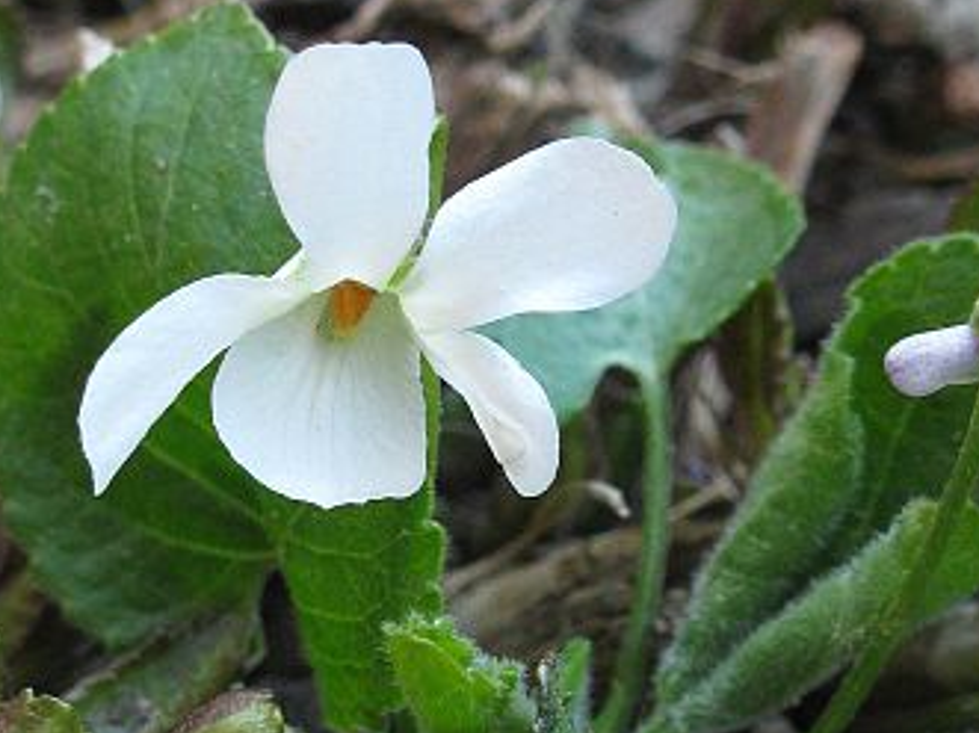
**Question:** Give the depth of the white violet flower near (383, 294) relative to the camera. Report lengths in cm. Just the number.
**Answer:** 13.6

